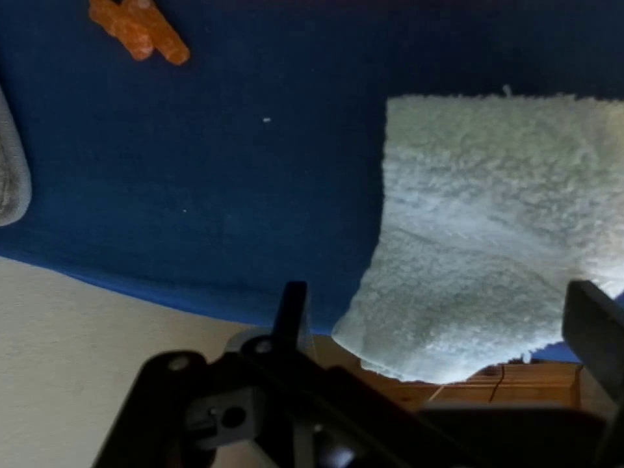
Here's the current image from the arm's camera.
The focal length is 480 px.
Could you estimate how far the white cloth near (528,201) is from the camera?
Roughly 14.5 cm from the viewpoint.
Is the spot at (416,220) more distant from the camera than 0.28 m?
no
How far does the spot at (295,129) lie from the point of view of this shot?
It's 19.7 cm away.
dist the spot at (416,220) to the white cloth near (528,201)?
Straight line: 3.7 cm.
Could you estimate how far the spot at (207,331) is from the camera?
102.9 cm from the camera.
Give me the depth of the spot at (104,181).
Looks like 23.8 cm.
